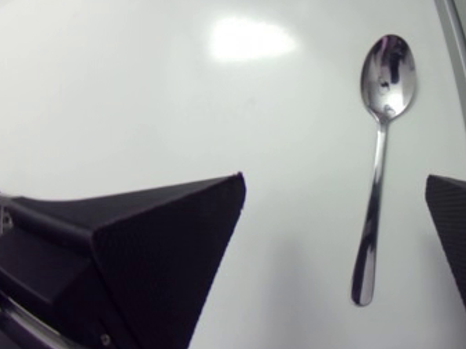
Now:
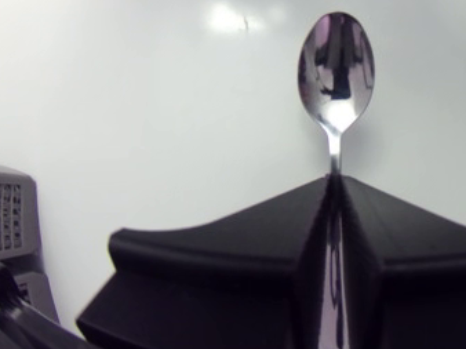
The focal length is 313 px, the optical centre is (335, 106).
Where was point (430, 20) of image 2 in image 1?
[366, 10]
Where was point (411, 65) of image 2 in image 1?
[347, 57]
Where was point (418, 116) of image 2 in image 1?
[357, 106]
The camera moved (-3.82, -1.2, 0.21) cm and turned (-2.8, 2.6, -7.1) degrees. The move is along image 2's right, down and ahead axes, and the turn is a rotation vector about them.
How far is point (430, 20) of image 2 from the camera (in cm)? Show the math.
Match in image 1: (366, 10)
Lens distortion: too large to triangulate
Depth ≈ 17.1 cm
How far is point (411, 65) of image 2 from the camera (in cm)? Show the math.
Match in image 1: (347, 57)
Lens distortion: small
Corrected for the turn = (347, 57) rotated by (2.8, -2.6, 7.1) degrees = (340, 42)
Disparity in x = 340 - 411 = -71 px
Pixels from centre = 340 - 335 = 5 px
Depth = (focal length × move right - pixels from centre × move ahead) / disparity = (313 × (-3.82) - 5 × 0.21) / (-71) = (-1195.66 - 1.05) / (-71) = -1196.71 / (-71) = 16.9 cm
